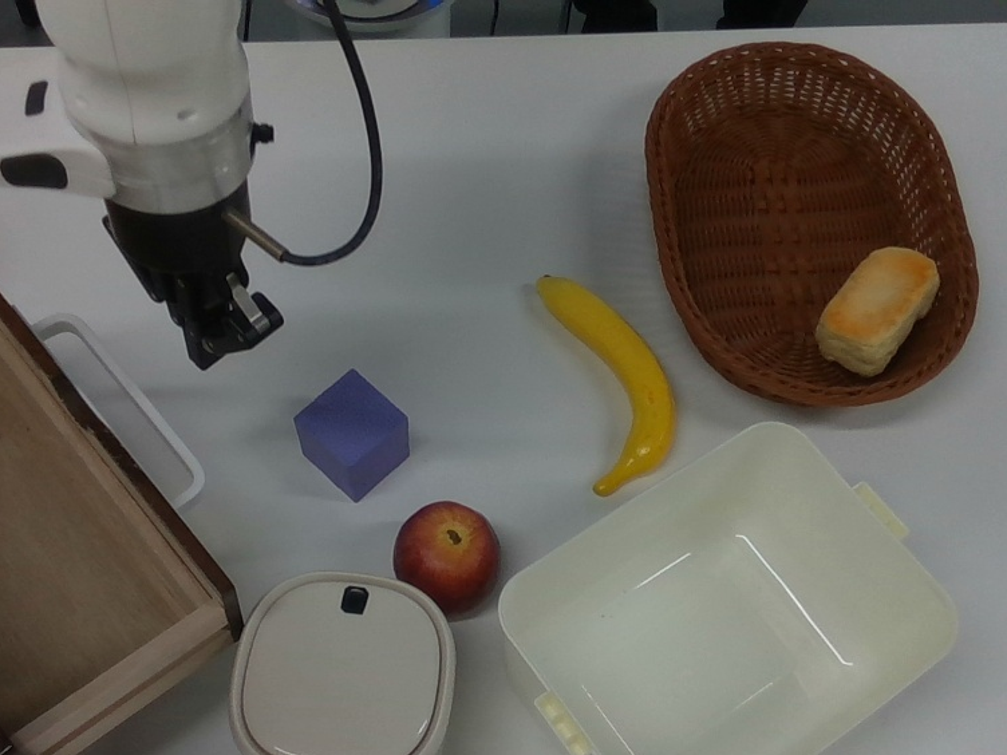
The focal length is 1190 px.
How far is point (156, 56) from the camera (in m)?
0.495
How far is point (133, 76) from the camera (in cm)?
50.4
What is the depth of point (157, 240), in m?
0.606
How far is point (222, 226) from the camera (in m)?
0.615
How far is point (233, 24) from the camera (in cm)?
51.4
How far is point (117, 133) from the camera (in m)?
0.534
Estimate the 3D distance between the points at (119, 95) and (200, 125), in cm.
3.8
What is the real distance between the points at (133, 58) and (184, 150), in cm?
5.8
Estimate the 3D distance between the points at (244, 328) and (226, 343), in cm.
3.0
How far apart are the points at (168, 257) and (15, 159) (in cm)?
9.0
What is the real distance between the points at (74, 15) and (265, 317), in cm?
21.6
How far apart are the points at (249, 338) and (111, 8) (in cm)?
21.9
